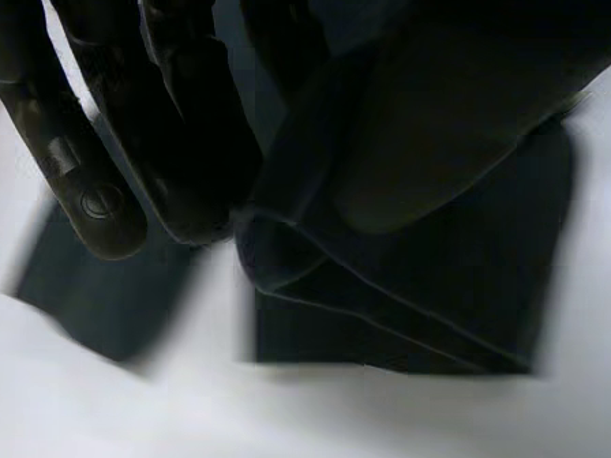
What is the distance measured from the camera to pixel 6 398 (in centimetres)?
42.0

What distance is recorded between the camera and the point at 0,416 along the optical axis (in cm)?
41.5

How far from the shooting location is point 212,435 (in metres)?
0.284

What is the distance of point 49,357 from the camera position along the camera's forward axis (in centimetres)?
40.4

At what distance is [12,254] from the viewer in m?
0.522

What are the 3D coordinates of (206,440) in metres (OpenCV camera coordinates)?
(-0.054, 0.116, 0.284)

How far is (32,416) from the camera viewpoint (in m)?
0.386

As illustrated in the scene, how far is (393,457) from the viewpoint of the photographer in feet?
0.761

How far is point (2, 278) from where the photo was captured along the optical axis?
51.7cm

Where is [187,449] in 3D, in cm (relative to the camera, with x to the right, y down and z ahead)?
(-6.6, 12.3, 28.8)

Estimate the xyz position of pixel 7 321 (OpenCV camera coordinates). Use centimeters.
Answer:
(-27.8, 8.6, 47.2)

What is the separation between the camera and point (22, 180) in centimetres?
57.9
